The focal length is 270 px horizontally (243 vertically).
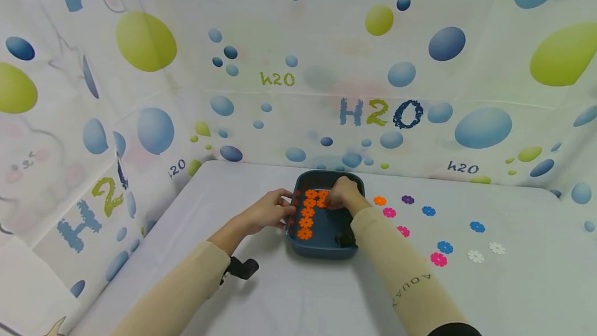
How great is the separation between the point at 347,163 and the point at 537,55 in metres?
0.49

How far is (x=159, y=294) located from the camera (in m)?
0.37

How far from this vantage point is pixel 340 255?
554 millimetres

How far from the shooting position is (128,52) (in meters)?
0.57

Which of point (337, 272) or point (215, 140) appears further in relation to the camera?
point (215, 140)

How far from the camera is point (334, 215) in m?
0.66

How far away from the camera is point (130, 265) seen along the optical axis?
559 millimetres

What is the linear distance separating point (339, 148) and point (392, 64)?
278 mm

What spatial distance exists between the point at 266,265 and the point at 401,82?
0.51 meters

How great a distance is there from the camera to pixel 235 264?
1.521ft

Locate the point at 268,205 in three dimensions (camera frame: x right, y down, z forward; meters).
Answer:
(-0.056, 0.078, 0.515)

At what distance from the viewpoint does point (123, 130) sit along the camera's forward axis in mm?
576

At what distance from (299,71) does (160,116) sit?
356 millimetres

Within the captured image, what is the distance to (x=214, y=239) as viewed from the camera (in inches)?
17.10

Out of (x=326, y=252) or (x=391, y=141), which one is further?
(x=391, y=141)

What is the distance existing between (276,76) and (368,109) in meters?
0.23

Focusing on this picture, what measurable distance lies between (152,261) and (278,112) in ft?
1.47

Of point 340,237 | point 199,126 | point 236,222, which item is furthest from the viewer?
point 199,126

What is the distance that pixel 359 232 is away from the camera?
463 millimetres

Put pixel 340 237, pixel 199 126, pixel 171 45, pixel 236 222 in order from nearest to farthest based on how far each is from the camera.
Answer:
pixel 236 222
pixel 340 237
pixel 171 45
pixel 199 126

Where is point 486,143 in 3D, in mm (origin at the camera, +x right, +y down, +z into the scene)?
(476, -70, 635)

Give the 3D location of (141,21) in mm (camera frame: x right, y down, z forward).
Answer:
(-317, -330, 561)
